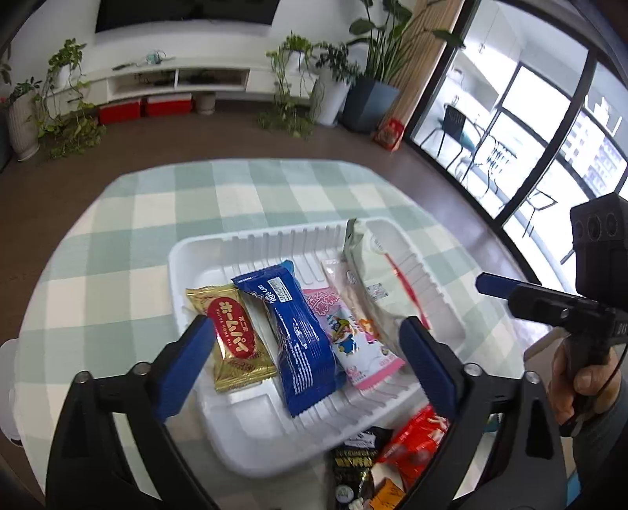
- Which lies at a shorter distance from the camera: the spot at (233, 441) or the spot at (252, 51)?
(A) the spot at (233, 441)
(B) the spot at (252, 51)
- A
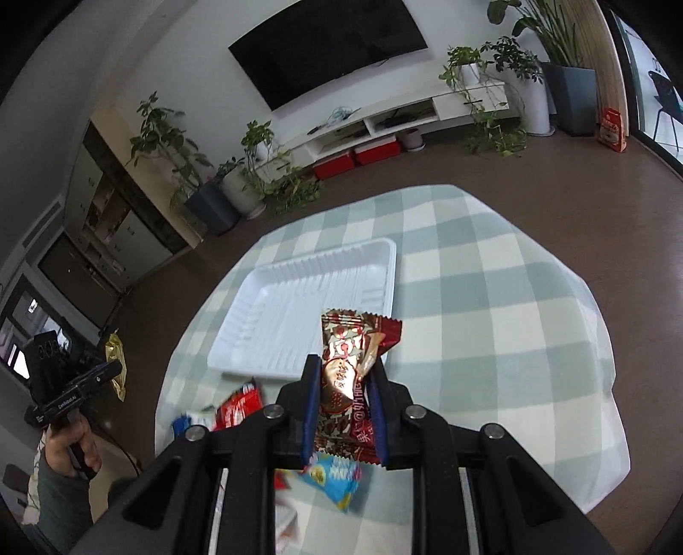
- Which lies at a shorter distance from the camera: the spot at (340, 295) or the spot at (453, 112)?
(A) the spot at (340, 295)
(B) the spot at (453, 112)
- A
